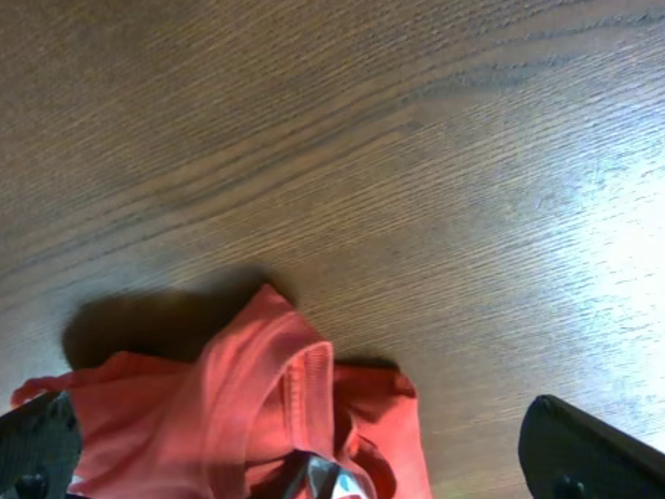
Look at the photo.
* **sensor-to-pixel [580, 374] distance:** 26.8 cm.
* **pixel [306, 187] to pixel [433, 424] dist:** 16.8 cm.
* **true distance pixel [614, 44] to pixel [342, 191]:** 12.4 cm.
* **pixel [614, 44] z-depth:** 19.3 cm.
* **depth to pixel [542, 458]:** 9.1 cm.
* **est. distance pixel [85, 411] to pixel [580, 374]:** 26.9 cm.
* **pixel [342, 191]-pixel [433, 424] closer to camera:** Pixel [342, 191].
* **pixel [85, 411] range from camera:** 24.8 cm.
